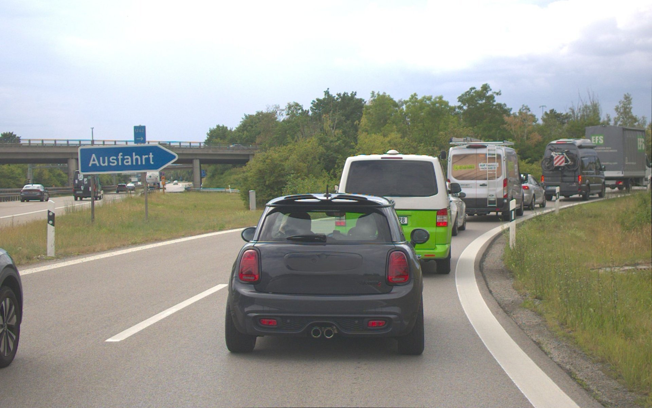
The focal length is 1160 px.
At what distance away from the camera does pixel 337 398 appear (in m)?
8.26

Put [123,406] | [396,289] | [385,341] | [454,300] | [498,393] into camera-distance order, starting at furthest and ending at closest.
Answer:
[454,300]
[385,341]
[396,289]
[498,393]
[123,406]

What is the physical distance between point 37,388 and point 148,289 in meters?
7.56

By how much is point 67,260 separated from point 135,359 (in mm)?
11479

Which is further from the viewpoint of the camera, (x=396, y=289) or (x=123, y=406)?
(x=396, y=289)

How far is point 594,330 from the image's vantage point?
12.1 meters

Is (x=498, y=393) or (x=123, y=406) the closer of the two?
(x=123, y=406)

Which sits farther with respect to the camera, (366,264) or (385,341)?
(385,341)

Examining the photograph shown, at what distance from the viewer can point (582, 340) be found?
38.3 feet

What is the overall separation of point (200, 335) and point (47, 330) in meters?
1.62

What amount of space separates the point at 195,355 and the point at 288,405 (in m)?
2.34

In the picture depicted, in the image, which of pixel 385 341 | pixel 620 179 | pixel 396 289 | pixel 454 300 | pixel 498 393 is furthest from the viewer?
pixel 620 179

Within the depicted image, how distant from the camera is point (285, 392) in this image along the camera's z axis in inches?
336

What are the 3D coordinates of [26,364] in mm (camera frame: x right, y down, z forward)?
(-2520, 1381, 9858)

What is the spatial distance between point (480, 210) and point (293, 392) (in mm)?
28956

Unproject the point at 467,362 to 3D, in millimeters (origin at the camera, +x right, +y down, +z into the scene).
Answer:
(1235, 1383, 9991)

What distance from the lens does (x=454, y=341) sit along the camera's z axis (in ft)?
36.7

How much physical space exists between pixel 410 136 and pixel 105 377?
69.1 meters

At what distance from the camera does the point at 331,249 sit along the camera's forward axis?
9.78 meters

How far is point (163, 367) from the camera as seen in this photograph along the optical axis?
9.61m

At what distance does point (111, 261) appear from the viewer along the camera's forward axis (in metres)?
21.1

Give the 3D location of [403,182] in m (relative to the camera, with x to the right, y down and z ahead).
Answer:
(1.23, -0.26, 18.06)

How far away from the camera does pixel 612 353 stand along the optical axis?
10.3m
